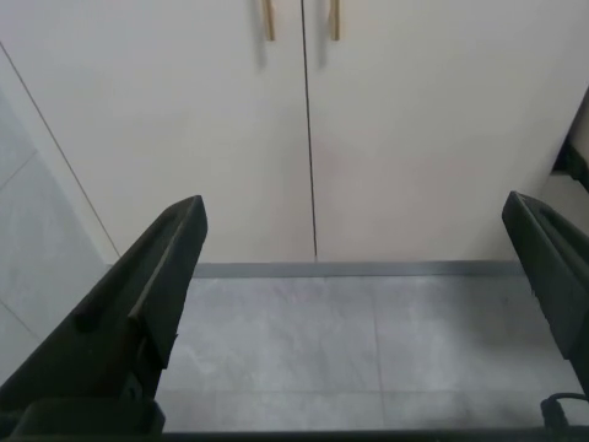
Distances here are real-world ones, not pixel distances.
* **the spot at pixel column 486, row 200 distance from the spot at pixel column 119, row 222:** 69.1 cm
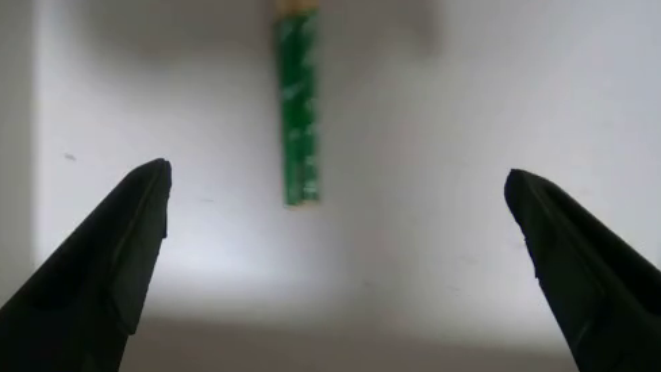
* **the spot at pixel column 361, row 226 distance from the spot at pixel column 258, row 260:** 4.9 cm
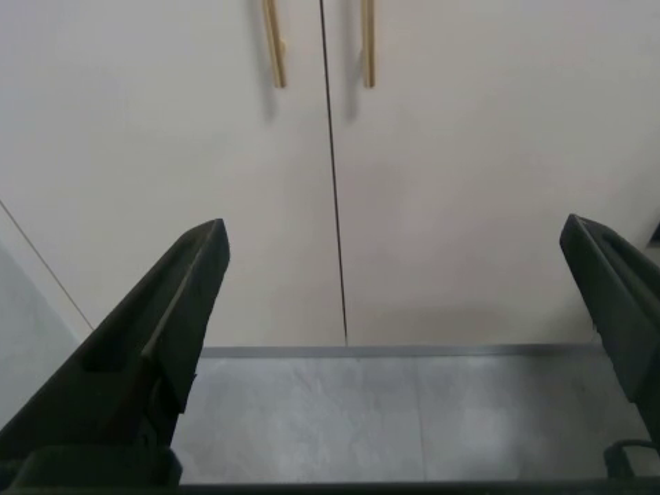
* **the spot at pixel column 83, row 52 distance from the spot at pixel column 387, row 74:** 28.4 cm
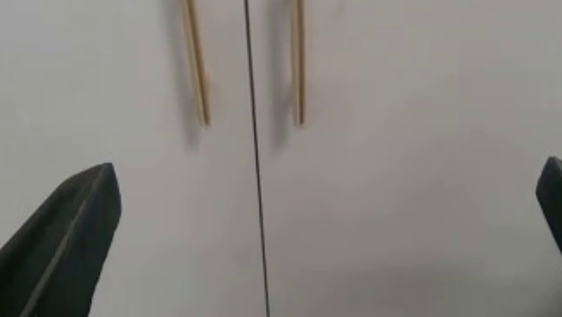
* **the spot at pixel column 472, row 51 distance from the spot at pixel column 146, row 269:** 43.3 cm
